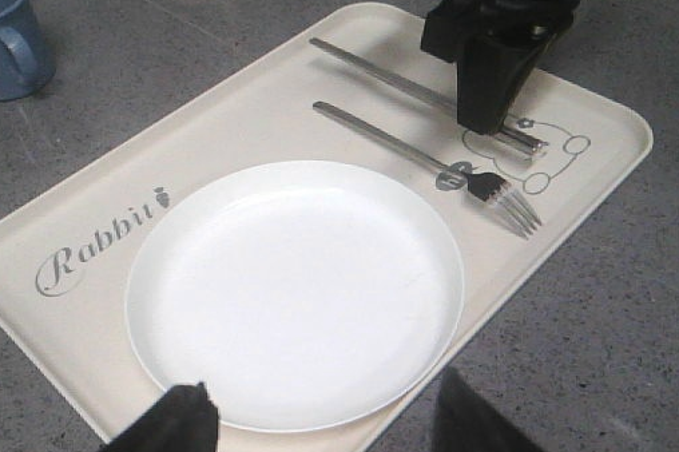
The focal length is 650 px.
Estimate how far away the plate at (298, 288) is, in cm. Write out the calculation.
True size ≈ 18.2 cm
Opposite edges: (126, 296), (463, 296)
Size in pixels = 463 - 126 = 337 px
Distance = focal length × true size / size in pixels = 650 × 18.2 / 337 = 35.1 cm
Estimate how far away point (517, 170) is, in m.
0.426
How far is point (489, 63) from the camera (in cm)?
37.7
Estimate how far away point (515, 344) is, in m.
0.348
